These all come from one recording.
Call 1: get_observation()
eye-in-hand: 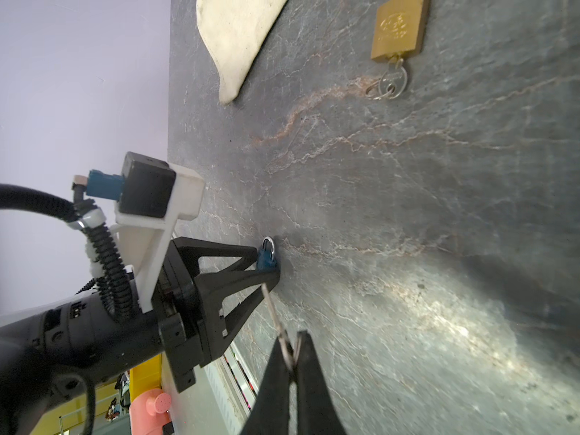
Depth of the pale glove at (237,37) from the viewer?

26.2cm.

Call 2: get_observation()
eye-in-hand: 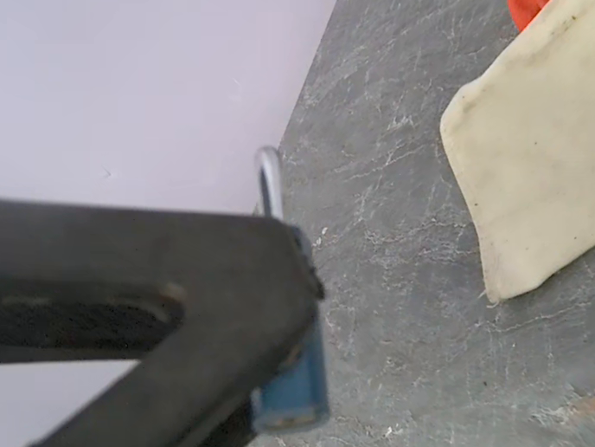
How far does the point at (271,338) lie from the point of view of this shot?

7.3cm.

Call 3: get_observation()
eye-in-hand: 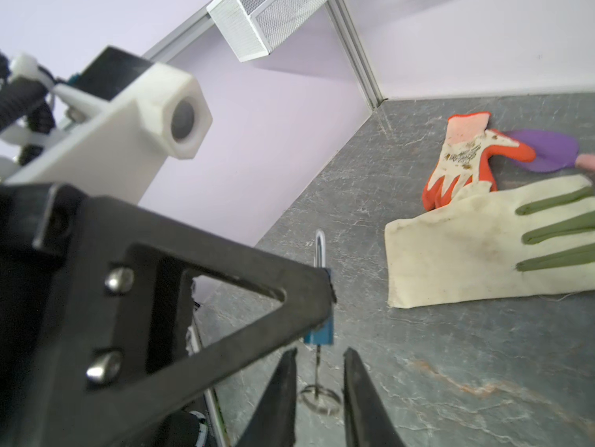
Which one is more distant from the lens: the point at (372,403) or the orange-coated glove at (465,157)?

The orange-coated glove at (465,157).

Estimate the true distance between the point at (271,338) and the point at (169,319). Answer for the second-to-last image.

1.4cm.

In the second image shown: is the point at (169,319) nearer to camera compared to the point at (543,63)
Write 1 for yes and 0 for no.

1

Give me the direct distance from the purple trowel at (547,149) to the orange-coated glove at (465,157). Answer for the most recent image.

10.1cm.

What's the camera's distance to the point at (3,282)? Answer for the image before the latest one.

7.5cm.

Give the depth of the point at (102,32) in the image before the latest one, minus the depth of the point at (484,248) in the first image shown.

51.6cm.

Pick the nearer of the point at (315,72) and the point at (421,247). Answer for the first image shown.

The point at (421,247).

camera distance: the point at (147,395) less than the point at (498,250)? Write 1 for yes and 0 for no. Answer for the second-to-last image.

1

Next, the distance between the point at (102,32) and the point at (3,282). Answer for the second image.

59.1cm.

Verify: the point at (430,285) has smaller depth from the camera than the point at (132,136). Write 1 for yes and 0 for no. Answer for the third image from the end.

1

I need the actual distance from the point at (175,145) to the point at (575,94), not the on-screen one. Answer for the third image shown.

57.0cm.

